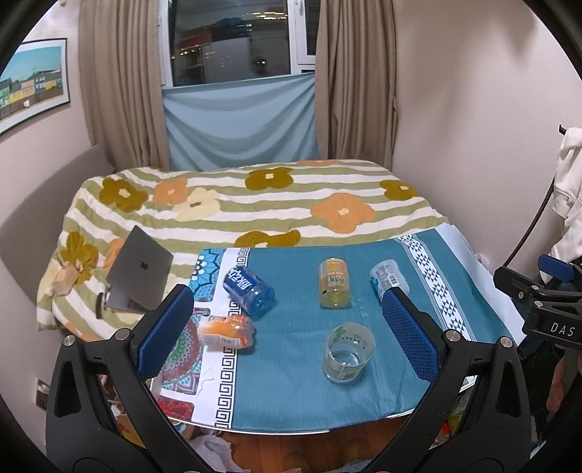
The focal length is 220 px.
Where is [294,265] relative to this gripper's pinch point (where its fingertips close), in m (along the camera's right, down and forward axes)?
(0.014, 0.058, 0.369)

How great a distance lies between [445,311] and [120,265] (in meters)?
0.876

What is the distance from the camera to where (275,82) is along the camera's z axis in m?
1.314

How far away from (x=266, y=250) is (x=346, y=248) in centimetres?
19.5

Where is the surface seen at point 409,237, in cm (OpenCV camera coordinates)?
(34.0, 3.8, 56.9)

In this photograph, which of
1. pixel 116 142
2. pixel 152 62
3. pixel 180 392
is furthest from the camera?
pixel 116 142

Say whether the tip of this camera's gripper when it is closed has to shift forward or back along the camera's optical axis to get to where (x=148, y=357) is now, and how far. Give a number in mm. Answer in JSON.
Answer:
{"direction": "back", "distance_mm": 71}

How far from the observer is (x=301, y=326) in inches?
14.69

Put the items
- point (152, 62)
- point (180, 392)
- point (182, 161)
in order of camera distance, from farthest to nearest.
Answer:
point (182, 161) → point (152, 62) → point (180, 392)

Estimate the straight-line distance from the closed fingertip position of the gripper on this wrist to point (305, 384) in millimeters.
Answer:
267

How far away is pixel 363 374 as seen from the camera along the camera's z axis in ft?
0.945

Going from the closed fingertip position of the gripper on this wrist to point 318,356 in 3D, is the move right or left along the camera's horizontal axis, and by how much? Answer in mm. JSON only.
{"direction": "right", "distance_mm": 50}

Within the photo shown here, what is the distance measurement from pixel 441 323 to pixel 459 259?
0.212m

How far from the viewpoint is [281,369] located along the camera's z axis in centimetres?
30.9

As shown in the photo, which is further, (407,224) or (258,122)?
(258,122)

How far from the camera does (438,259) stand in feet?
1.553

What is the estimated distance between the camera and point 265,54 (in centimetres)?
121.6

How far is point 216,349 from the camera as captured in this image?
33.5cm

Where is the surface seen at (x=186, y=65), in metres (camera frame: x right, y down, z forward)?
(-0.711, -1.106, 1.164)

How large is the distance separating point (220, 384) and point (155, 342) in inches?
12.17

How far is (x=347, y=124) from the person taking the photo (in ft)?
4.584

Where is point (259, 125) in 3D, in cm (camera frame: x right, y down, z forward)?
(-20.2, -69.7, 147.8)

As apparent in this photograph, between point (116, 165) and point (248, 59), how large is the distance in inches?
47.16

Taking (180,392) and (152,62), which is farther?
(152,62)

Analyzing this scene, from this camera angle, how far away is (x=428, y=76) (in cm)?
86.8

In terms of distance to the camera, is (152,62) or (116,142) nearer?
(152,62)

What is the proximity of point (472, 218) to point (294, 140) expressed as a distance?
4.191 feet
